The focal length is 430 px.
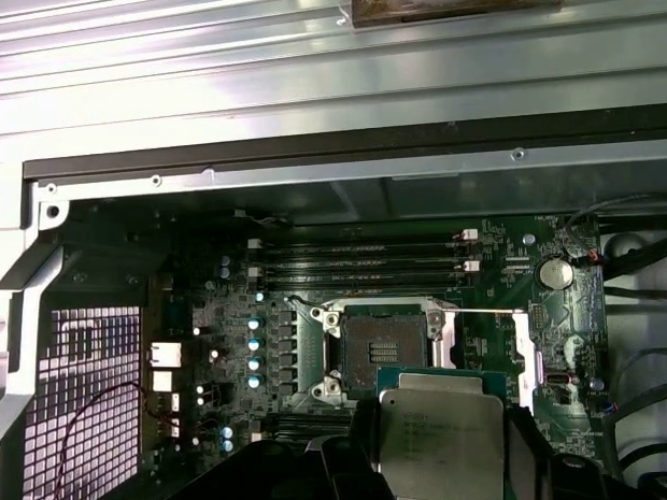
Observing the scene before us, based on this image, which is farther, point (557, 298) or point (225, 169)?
point (557, 298)

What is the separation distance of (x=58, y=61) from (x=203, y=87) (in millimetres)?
154

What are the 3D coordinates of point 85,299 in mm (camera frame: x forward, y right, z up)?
(238, -141, -28)

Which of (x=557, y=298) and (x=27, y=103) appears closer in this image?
(x=557, y=298)

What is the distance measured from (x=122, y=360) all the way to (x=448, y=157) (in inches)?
9.61

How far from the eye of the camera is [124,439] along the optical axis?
0.276 m

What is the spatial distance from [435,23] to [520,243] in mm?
185

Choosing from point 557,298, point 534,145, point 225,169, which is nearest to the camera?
point 534,145

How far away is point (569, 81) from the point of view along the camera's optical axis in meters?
0.311

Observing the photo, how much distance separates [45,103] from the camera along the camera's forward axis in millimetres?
393

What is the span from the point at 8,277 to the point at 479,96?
0.318 meters

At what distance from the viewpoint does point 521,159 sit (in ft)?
0.490

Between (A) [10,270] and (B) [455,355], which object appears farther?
(B) [455,355]

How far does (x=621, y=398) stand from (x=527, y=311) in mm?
81

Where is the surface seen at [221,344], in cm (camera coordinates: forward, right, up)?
(32.5, -8.6, -7.3)

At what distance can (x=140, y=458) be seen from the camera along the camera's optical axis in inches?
11.44

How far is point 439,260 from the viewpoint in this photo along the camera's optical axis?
30.0 cm

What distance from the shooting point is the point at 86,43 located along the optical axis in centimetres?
39.2

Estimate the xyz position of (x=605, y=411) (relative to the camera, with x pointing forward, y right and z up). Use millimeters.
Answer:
(271, 175, -104)

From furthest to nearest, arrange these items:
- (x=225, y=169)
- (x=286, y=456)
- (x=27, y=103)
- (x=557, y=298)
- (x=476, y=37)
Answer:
1. (x=27, y=103)
2. (x=476, y=37)
3. (x=557, y=298)
4. (x=225, y=169)
5. (x=286, y=456)

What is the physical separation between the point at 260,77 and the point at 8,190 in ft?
0.735

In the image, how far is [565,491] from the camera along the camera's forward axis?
92mm

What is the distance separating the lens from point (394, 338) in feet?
0.975
